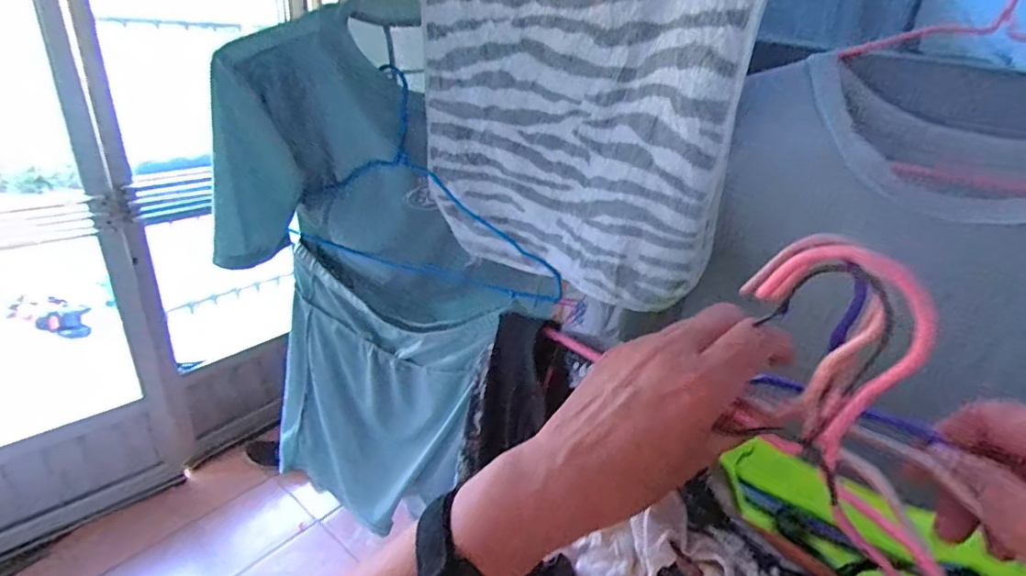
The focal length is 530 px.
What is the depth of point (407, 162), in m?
0.553
